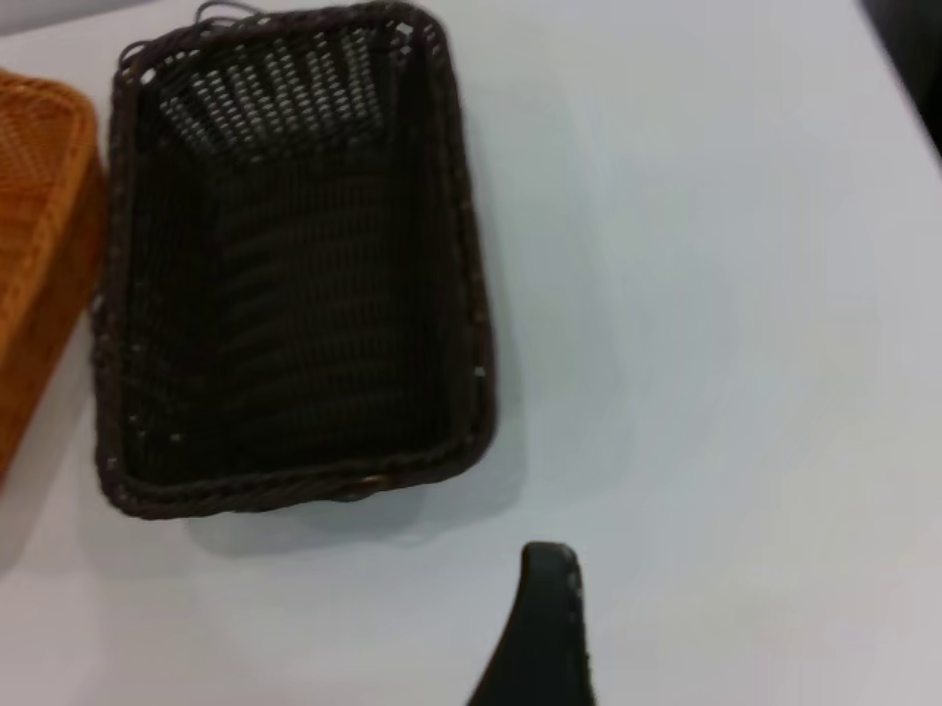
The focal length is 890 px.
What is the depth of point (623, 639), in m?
0.468
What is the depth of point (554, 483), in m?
0.508
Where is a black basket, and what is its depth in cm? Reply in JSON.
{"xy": [289, 280], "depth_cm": 59.2}
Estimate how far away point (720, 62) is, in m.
0.611
